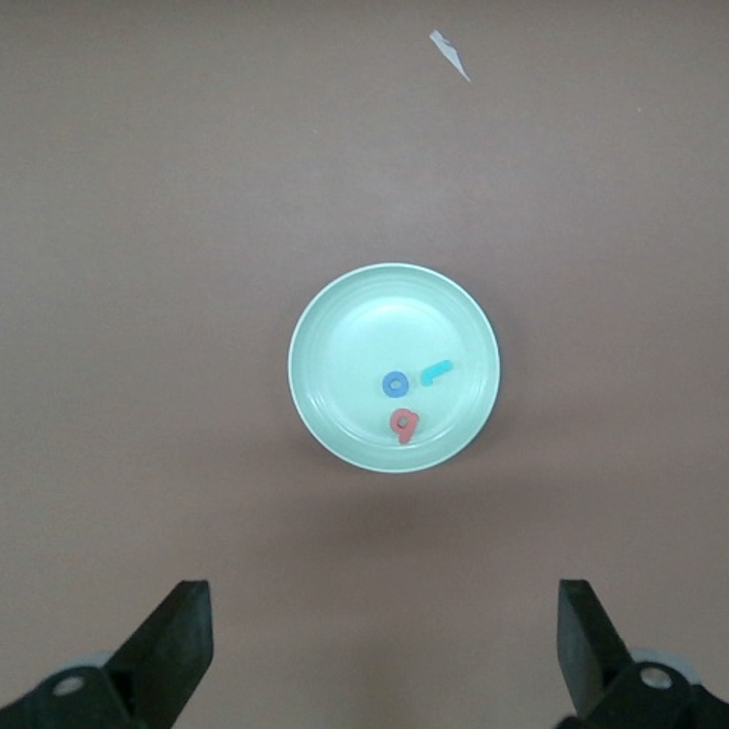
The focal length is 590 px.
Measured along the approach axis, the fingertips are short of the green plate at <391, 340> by 0.41 metres.
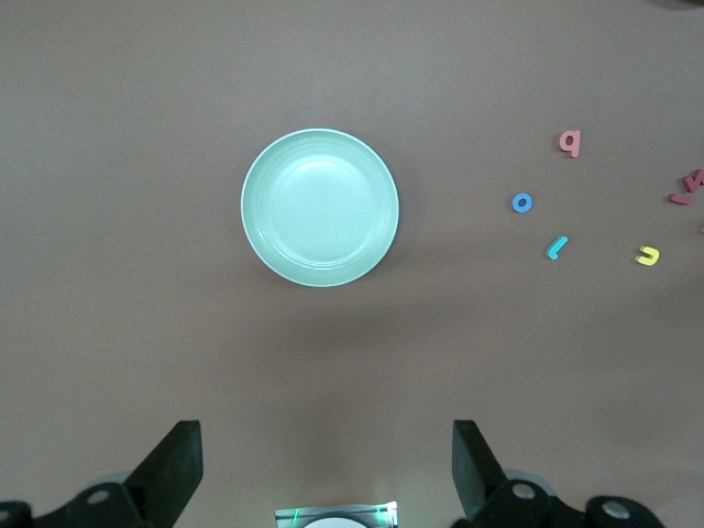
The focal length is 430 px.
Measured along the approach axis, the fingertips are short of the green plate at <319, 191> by 0.39 metres.
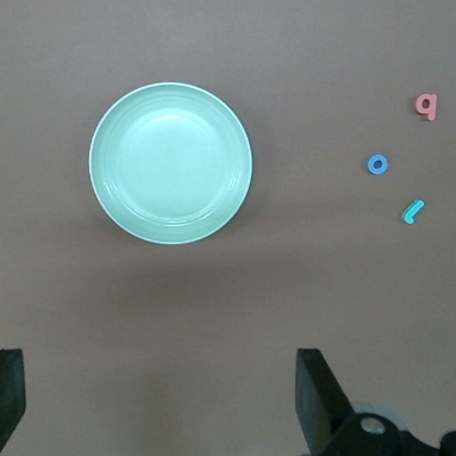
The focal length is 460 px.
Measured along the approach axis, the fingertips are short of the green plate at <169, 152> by 0.42 metres.
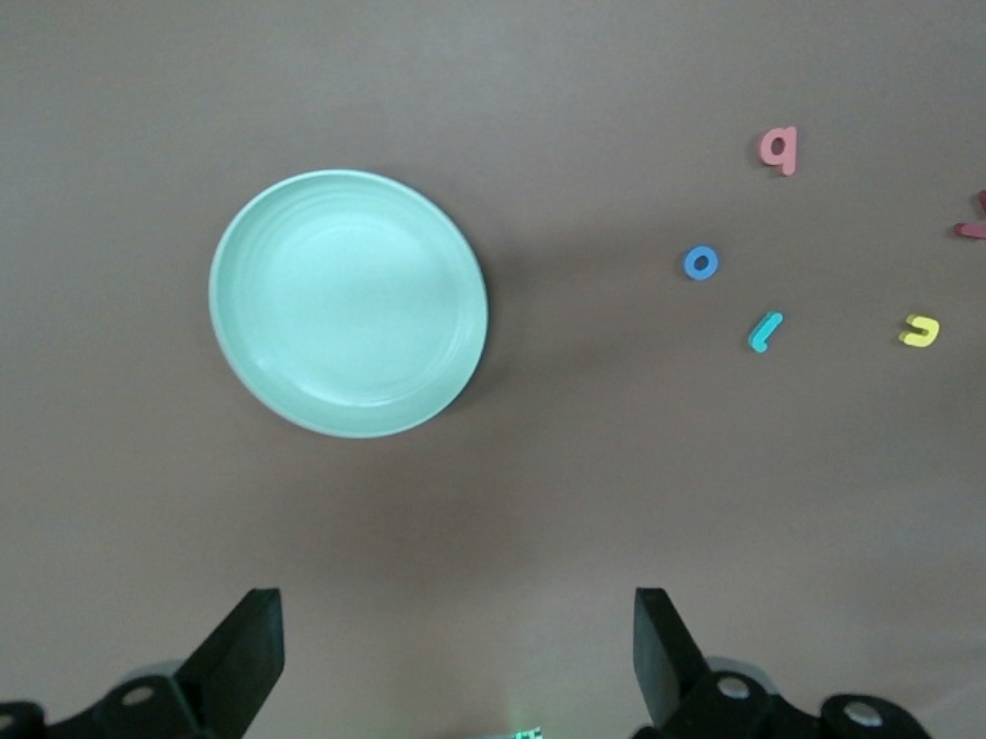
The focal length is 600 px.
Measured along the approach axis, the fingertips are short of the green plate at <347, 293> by 0.29 metres.
